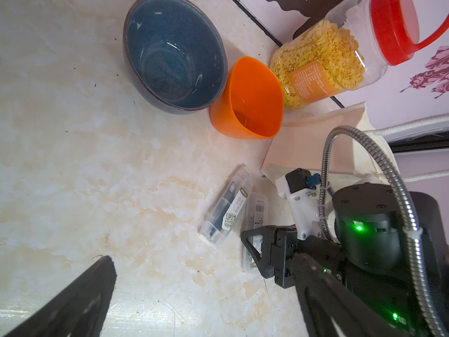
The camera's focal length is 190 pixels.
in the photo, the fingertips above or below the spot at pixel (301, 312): above
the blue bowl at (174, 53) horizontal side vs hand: left
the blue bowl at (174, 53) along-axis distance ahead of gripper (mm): 265
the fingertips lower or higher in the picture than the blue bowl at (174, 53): lower
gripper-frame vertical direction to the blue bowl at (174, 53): up
